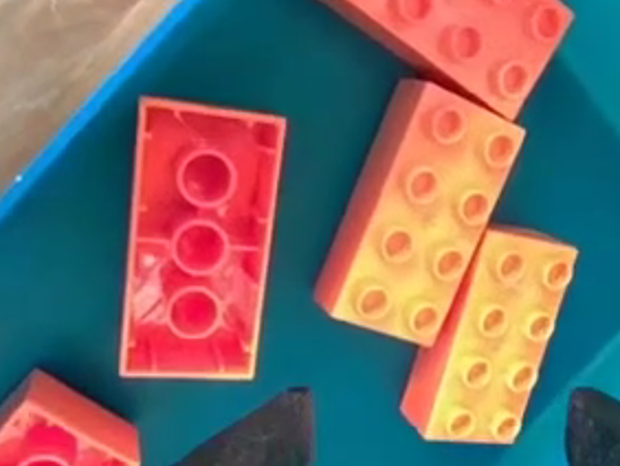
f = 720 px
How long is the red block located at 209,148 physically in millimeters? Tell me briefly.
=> About 64 mm, I think.
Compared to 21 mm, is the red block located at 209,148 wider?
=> Yes
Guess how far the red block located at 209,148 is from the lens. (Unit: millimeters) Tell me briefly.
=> 159 mm or so.
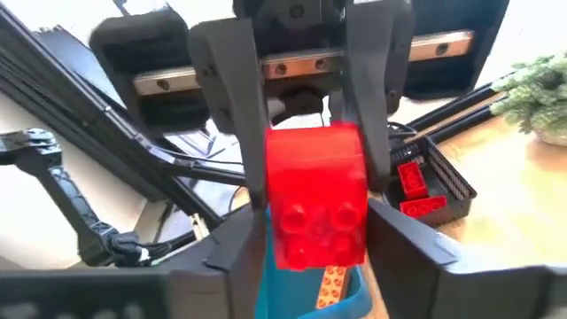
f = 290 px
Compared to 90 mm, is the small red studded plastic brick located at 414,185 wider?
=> No
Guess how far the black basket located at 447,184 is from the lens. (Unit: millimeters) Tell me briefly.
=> 443 mm or so.
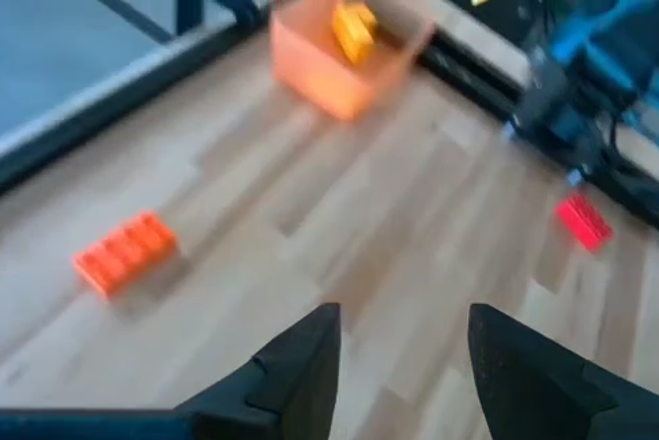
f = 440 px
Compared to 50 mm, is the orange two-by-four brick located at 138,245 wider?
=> No
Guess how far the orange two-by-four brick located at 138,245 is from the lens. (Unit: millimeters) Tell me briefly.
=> 326 mm or so.
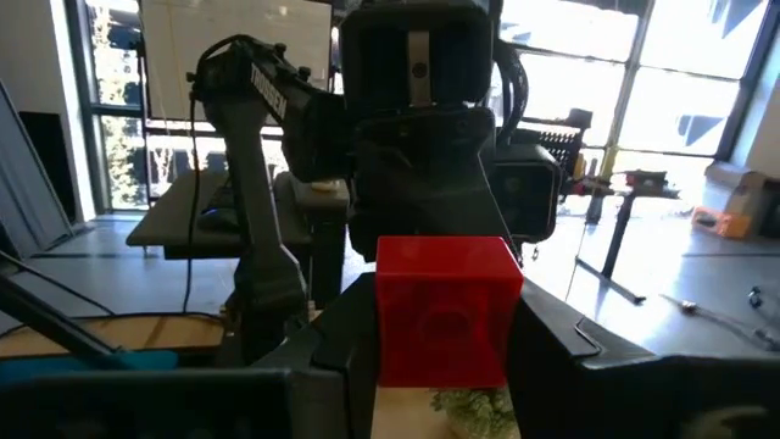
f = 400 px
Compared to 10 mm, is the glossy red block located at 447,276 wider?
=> Yes
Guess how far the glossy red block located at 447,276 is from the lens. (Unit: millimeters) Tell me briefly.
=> 84 mm or so.
